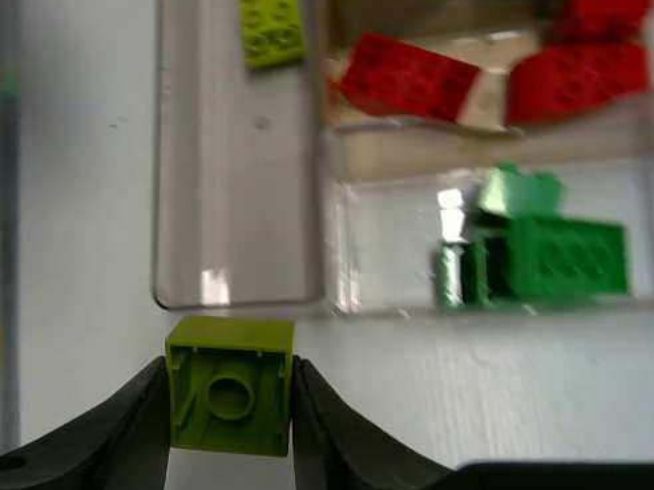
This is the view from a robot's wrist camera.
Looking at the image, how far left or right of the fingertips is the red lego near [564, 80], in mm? 146 mm right.
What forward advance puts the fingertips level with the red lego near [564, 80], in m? 0.15 m.
